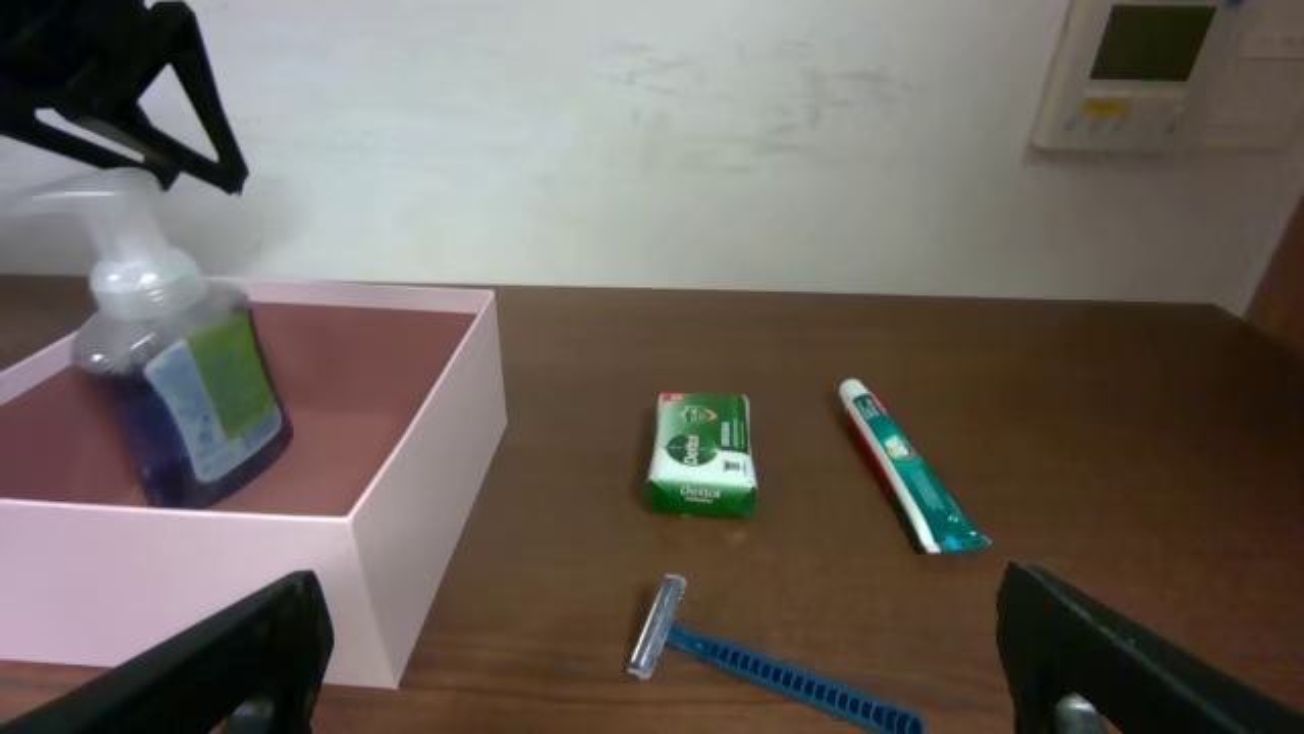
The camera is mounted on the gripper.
Q: Verify: width of the green soap pack > 26 mm? Return a boolean.
A: True
Q: Which lies at a shorter distance from the camera: the toothpaste tube at <940, 522> or the blue razor?
A: The blue razor
Q: The green soap pack is how far from the camera in mm?
A: 348 mm
